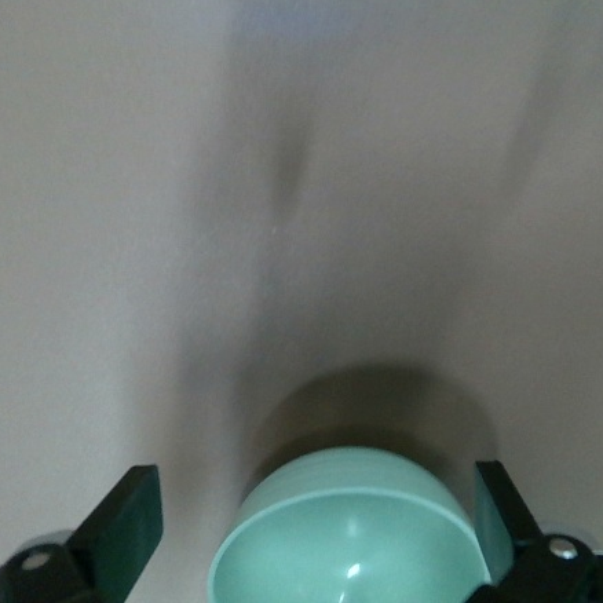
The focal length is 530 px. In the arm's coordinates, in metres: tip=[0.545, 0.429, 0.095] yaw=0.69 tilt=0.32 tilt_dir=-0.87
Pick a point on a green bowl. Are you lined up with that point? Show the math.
Green bowl: pixel (350, 523)
Where the gripper would land: (329, 318)
Gap right in the picture ≈ 0.008 m
Gap up in the picture ≈ -0.116 m
Picture right, in the arm's axes = (cos(yaw), sin(yaw)) = (cos(0.69), sin(0.69)) = (0.771, 0.637)
Picture up, in the arm's axes = (-sin(yaw), cos(yaw)) = (-0.637, 0.771)
Move = gap right × picture right + gap up × picture up = 0.008 × (0.771, 0.637) + (-0.116) × (-0.637, 0.771) = (0.080, -0.084) m
New position = tip + move = (0.545, 0.429) + (0.080, -0.084) = (0.625, 0.345) m
Distance to move = √(0.080² + (-0.084)²) = 0.116 m
Lined up (within 0.02 m)? 0.116 ≥ 0.02, so no
